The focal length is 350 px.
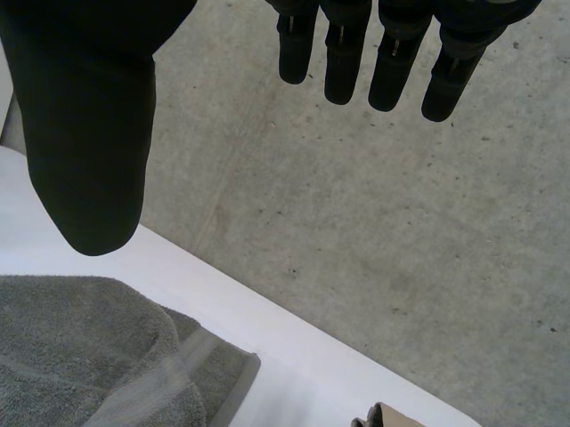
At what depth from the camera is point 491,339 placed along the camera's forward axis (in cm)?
60.7

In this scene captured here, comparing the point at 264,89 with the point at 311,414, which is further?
the point at 264,89

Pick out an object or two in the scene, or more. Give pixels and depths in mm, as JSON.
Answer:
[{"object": "grey towel", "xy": [89, 356], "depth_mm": 365}]

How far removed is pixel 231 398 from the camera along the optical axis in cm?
41.0

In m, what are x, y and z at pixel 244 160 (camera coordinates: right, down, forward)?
(-0.074, -0.100, 0.700)

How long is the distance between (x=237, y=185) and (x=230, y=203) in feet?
0.130

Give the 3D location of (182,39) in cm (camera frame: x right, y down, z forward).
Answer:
(-20.4, -35.1, 71.3)

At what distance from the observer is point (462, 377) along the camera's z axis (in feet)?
2.051

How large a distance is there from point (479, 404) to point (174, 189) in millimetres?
714

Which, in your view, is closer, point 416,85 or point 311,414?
point 311,414

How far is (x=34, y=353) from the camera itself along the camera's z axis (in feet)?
1.121

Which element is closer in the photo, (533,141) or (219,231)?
(533,141)

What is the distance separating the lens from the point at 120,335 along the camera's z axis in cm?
39.2

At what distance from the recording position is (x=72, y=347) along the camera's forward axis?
0.367m

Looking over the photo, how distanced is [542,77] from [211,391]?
671 millimetres

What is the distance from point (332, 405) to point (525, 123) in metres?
0.533

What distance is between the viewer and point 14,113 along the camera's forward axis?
0.836m

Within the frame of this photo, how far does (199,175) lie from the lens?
2.391 feet
